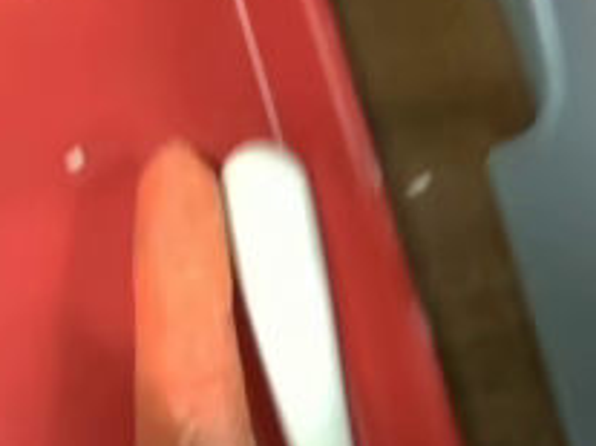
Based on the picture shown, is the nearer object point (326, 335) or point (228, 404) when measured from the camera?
point (228, 404)

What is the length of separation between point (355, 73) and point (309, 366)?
0.071 metres

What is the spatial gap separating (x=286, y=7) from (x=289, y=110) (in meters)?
0.024

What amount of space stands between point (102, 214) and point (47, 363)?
34 mm

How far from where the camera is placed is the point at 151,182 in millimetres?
200

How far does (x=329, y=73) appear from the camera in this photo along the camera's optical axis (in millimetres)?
213

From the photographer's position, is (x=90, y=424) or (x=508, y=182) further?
(x=508, y=182)

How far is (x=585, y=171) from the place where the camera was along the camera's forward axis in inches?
8.21

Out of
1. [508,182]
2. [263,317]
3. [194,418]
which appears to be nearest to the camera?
[194,418]

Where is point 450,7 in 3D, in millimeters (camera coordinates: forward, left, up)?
(239, -37, 55)

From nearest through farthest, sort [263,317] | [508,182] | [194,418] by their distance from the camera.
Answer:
[194,418] → [263,317] → [508,182]

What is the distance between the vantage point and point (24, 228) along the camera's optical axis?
0.196 m

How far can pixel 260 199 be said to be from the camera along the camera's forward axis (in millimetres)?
207

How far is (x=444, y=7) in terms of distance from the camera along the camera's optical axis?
239mm

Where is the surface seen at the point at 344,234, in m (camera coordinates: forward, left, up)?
(0.217, -0.010, -0.002)

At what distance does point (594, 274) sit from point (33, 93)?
0.423ft

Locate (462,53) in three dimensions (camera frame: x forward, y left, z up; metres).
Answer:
(0.239, -0.040, 0.043)

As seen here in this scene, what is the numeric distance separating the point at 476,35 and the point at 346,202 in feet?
0.196

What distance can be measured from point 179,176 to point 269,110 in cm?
3.1

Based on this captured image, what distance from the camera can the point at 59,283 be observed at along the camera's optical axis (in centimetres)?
19.7

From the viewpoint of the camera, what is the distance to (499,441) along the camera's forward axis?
232 millimetres

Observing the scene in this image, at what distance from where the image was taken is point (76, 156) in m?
0.201
